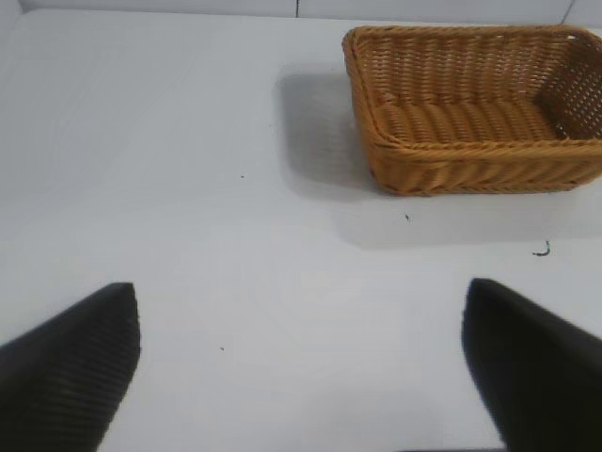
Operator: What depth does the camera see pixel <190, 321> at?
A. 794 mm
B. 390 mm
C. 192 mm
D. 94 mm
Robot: B.
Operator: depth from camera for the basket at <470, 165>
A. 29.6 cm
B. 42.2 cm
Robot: B.
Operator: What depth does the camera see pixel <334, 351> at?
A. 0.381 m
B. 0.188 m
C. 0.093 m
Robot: A.
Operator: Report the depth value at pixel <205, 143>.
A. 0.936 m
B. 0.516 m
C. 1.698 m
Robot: B.
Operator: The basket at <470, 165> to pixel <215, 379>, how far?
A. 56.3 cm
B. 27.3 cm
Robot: B.
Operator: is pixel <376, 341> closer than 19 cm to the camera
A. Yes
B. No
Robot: B.
